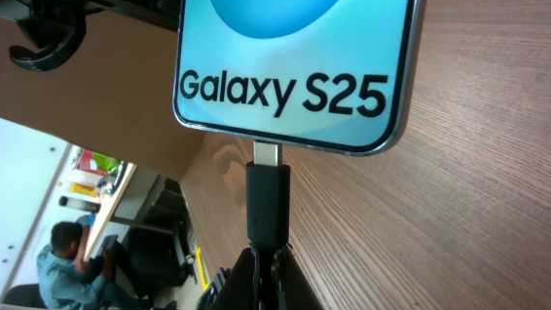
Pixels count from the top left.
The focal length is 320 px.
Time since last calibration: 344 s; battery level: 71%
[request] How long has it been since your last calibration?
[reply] 344 s
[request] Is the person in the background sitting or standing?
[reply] Sitting
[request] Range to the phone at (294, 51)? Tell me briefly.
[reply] Approximately 7.6 cm.
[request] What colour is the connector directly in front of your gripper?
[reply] The connector is black with a silver metal tip.
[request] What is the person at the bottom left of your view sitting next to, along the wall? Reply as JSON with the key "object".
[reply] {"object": "desk"}
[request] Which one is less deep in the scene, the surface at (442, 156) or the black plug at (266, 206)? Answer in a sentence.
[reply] The black plug at (266, 206) sits closer.
